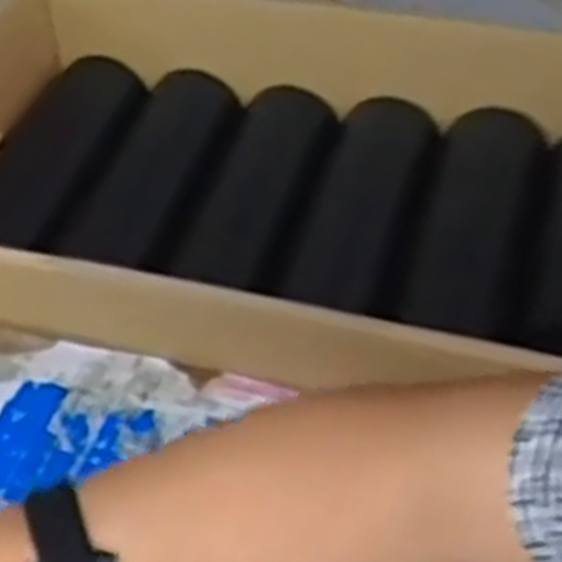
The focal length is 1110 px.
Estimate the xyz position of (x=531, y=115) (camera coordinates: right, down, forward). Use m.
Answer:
(0.235, -0.157, 1.040)

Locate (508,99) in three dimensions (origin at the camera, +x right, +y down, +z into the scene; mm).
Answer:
(213, -170, 1031)

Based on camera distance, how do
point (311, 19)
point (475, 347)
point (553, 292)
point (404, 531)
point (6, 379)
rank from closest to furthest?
point (404, 531) < point (475, 347) < point (6, 379) < point (311, 19) < point (553, 292)

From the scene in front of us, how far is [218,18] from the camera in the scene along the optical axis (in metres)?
1.043

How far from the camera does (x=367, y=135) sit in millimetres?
1105

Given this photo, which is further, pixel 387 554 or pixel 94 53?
pixel 94 53

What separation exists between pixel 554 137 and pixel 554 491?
26.97 inches

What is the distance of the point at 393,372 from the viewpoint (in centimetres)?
74.4

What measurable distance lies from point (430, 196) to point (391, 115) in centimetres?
9.9

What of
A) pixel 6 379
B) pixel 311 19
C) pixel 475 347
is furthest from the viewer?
pixel 311 19

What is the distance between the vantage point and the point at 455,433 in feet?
1.485

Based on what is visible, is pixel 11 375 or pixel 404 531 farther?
pixel 11 375

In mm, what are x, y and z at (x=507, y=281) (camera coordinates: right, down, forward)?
(234, 0, 1152)

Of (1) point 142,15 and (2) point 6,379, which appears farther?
(1) point 142,15

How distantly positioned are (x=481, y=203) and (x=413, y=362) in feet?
1.370

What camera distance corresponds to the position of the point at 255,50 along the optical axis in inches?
41.76

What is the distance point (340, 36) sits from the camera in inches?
40.20

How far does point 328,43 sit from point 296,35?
0.031m

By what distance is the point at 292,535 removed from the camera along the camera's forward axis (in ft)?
1.438

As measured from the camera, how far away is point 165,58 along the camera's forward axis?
1099mm

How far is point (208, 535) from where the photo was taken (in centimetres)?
43.6

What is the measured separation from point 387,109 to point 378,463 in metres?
0.684

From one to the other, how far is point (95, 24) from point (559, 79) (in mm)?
451
